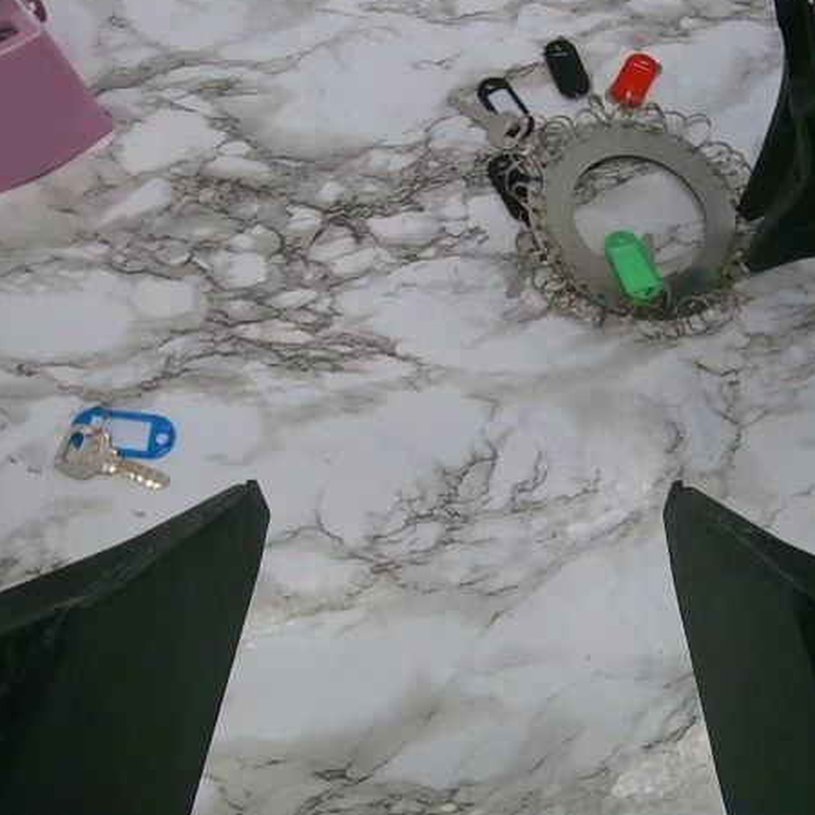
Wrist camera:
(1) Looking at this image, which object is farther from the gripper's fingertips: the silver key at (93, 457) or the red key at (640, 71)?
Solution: red key
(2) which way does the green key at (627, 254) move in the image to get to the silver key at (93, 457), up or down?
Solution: down
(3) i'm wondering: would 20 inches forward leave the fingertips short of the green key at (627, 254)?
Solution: No.
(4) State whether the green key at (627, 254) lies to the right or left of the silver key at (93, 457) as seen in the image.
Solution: right
